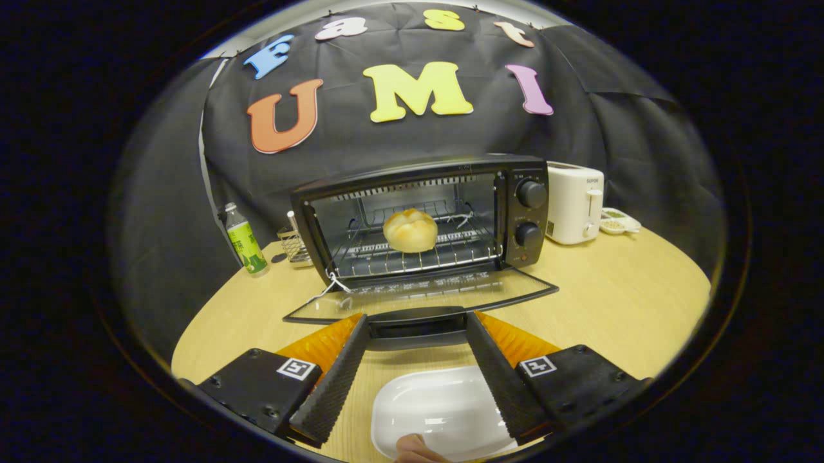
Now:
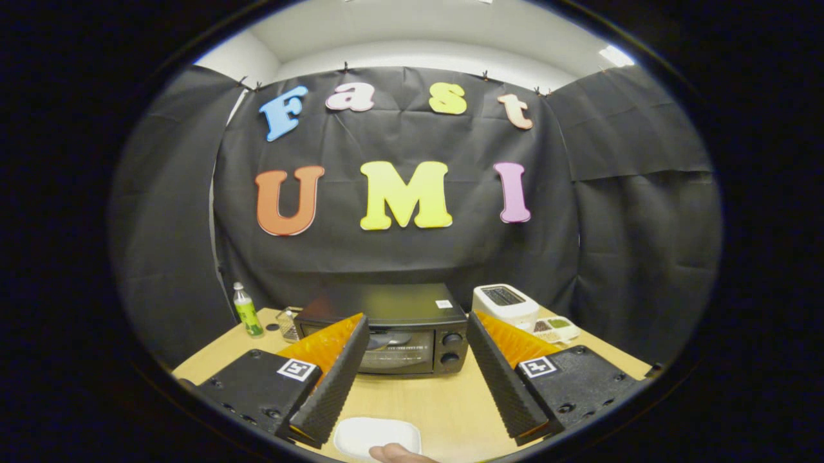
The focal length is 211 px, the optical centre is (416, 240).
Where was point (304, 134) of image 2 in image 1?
[295, 62]
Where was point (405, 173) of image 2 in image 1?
[413, 71]
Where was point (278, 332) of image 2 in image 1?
[285, 261]
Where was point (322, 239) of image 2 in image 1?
[328, 142]
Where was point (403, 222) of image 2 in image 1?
[419, 111]
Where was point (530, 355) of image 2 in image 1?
on the gripper
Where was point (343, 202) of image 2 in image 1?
[348, 103]
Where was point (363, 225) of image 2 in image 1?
[374, 118]
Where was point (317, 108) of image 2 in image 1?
[306, 43]
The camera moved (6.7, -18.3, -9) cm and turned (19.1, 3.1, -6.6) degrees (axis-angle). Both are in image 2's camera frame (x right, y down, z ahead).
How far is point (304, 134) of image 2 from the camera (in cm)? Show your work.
Match in image 1: (295, 62)
Lens distortion: too large to triangulate
Depth ≈ 72.4 cm
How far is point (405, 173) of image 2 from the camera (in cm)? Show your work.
Match in image 1: (413, 71)
Lens distortion: too large to triangulate
Depth ≈ 79.5 cm
